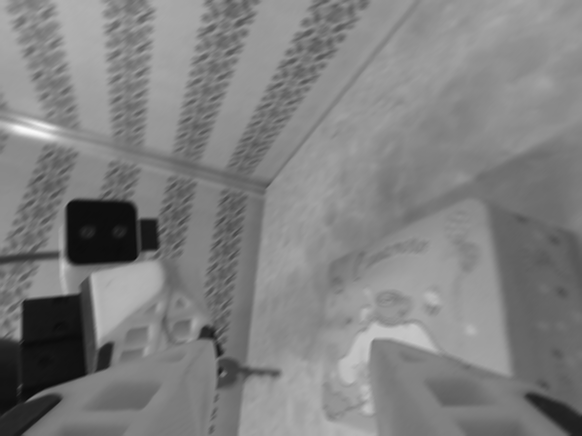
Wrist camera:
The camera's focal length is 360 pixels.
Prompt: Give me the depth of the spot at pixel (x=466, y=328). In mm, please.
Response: about 177 mm

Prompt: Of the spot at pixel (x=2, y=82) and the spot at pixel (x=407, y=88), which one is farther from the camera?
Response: the spot at pixel (x=2, y=82)

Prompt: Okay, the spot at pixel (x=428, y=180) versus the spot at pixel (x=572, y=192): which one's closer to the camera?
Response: the spot at pixel (x=572, y=192)

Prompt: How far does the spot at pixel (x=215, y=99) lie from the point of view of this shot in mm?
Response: about 674 mm

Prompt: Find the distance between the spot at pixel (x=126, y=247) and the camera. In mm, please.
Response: about 231 mm

